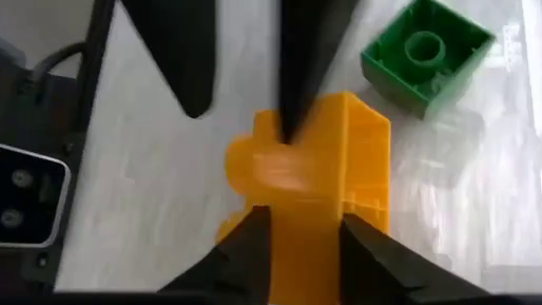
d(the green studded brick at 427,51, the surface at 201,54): 7.4 cm
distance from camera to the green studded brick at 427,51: 11.4 cm
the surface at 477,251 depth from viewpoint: 11.0 cm
